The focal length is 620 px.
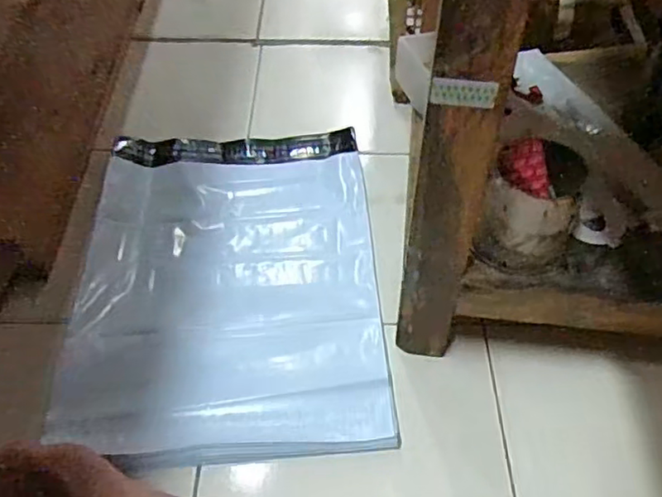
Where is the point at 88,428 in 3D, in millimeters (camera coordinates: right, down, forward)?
(-236, 175, 615)

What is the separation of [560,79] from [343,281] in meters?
0.379

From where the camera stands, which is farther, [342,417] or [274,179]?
[274,179]

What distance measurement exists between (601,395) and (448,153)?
0.340 metres

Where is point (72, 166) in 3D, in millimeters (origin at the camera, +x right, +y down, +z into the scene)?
(-372, -117, 911)

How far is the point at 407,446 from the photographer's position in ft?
2.004

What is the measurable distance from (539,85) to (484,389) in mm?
392

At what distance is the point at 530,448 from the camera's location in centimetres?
61.0

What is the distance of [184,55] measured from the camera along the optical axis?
3.843 feet

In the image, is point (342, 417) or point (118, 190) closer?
point (342, 417)

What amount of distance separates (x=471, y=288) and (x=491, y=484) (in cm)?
18.8

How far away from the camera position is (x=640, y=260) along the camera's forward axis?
0.585m

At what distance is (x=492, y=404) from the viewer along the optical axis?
2.108 feet

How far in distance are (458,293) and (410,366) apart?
4.75 inches

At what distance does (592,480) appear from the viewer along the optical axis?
59.1cm

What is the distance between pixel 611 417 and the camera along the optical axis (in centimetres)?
62.5

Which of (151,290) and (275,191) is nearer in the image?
(151,290)

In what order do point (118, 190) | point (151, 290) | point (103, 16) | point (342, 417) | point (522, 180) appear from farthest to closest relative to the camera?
point (103, 16), point (118, 190), point (151, 290), point (342, 417), point (522, 180)

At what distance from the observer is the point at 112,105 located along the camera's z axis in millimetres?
1023

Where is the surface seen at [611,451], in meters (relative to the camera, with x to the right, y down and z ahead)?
(0.277, 0.201, 0.604)

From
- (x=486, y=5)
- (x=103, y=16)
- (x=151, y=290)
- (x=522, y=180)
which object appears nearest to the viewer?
(x=486, y=5)

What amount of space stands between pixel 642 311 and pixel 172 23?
3.375 feet

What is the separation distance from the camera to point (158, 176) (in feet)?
2.782
